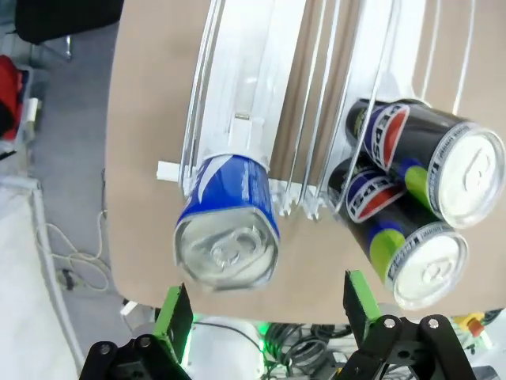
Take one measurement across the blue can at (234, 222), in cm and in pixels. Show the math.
Physical span ≈ 4.4 cm
Endpoints: (177, 222), (275, 222)
Apparent span = 275 − 177 = 98 px
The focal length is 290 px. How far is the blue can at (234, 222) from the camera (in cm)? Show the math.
Depth = focal length × physical span / apparent span = 290 × 4.4 / 98 = 13.0 cm
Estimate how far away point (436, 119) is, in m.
0.131
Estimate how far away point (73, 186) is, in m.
1.196
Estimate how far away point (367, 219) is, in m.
0.180
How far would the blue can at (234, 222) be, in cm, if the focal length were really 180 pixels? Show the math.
Depth = focal length × physical span / apparent span = 180 × 4.4 / 98 = 8.1 cm
